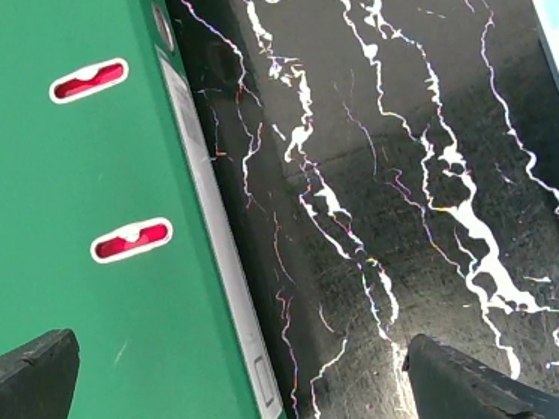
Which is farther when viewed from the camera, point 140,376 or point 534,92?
point 534,92

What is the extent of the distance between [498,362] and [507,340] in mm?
12

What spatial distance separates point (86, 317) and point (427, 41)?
21.6 centimetres

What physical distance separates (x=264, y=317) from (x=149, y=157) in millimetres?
117

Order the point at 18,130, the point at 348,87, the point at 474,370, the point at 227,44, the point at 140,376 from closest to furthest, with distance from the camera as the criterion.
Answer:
the point at 474,370, the point at 140,376, the point at 18,130, the point at 348,87, the point at 227,44

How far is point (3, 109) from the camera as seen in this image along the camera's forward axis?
0.287 m

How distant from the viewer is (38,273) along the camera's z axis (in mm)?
275

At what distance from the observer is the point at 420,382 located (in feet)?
0.466

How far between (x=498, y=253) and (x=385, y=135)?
8.2cm

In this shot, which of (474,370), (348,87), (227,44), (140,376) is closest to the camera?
(474,370)

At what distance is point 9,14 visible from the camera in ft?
0.961

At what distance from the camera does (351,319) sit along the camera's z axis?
12.33 inches

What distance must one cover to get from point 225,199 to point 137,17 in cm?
11.0

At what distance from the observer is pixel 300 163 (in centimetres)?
32.7

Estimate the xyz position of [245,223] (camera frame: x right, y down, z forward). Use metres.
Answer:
(-0.020, 0.009, 0.338)

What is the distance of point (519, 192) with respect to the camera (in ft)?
0.938

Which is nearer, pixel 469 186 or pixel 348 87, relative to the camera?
pixel 469 186

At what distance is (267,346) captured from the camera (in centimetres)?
33.0

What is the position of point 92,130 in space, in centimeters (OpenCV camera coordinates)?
(-8.9, -3.7, 27.8)

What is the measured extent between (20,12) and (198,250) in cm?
15.0

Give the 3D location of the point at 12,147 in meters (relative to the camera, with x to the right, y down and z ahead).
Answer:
(-0.131, -0.030, 0.284)

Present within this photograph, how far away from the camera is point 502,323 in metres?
0.285

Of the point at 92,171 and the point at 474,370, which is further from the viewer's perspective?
the point at 92,171
